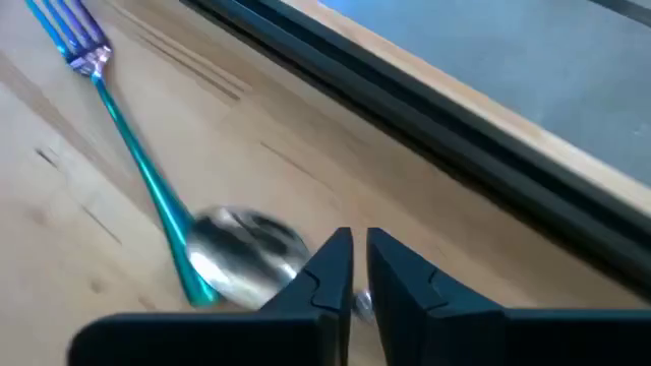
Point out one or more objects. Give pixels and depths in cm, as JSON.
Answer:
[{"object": "fork", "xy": [133, 153], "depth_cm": 15.5}, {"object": "spoon", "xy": [247, 247], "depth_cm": 12.8}, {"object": "black frame rail", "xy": [427, 112], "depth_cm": 14.8}]

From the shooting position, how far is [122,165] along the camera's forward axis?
0.530 feet

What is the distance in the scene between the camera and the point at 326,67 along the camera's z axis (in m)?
0.16

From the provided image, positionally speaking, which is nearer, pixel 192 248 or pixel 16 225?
pixel 192 248

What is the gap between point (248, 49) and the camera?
0.18m

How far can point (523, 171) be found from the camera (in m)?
0.14

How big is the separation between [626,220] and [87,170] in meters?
0.23

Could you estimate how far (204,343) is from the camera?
0.116ft

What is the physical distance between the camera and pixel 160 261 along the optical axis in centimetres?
14.5

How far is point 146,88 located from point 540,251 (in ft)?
0.68

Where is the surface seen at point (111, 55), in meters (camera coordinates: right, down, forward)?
(-0.123, -0.073, 0.184)

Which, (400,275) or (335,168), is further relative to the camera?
(335,168)

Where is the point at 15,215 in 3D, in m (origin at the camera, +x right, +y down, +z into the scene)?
(-0.150, 0.015, 0.155)

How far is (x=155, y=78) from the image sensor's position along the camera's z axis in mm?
177

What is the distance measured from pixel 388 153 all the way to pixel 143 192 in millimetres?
118

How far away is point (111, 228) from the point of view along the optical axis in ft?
0.50

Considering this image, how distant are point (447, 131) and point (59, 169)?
0.617 ft
